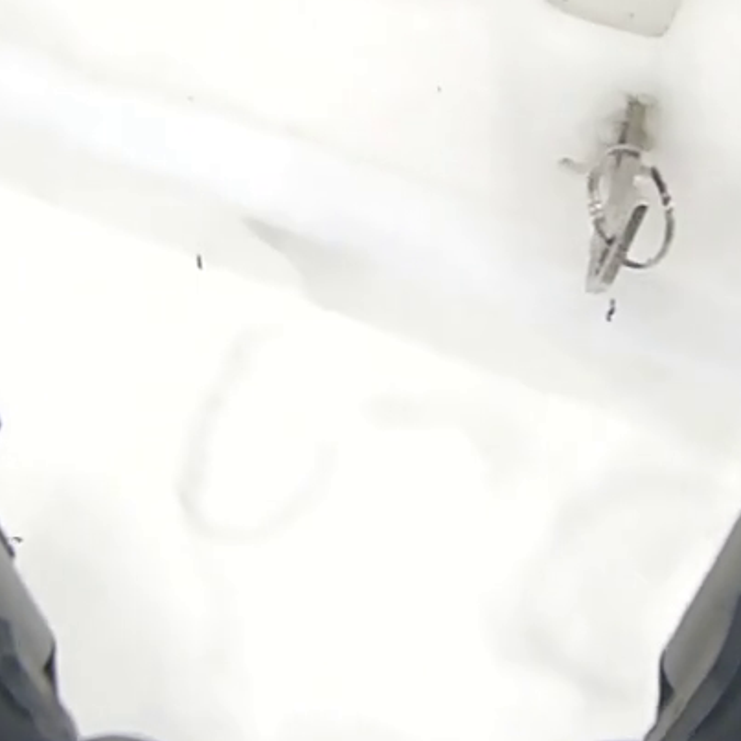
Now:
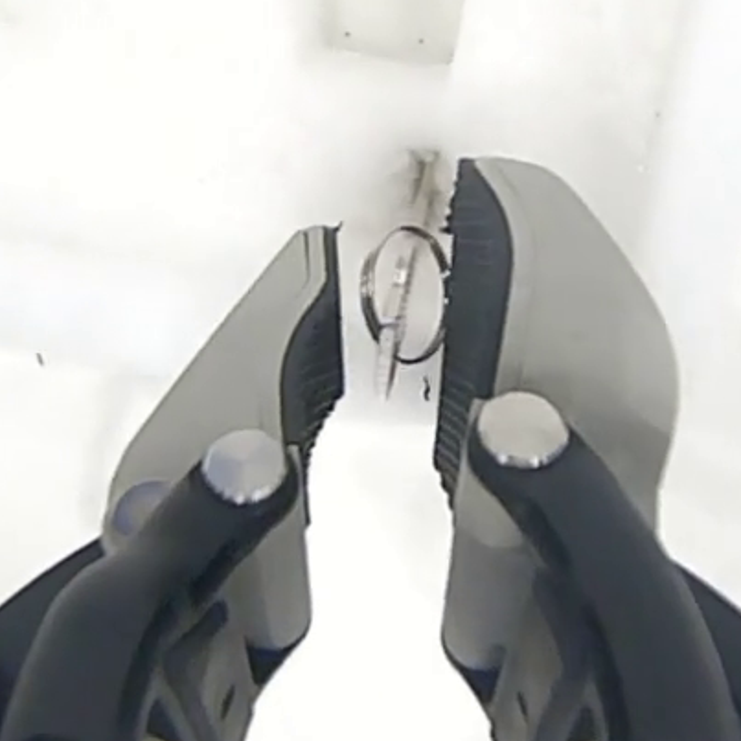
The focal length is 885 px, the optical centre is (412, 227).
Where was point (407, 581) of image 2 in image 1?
[498, 530]
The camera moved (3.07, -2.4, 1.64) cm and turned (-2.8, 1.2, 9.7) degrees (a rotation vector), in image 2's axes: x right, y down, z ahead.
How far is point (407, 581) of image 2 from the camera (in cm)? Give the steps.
Match in image 1: (498, 530)
Lens distortion: small
Without the rotation = (498, 530) rotated by (2.8, -1.2, -9.7) degrees = (524, 465)
Shift in x = 524 - 407 = 117 px
Pixels from centre = 524 - 412 = 112 px
Depth = (focal length * move right - pixels from centre * move ahead) / shift = (885 * 3.07 - 112 * 1.64) / 117 = (2716.95 - 183.68) / 117 = 2533.27 / 117 = 21.7 cm
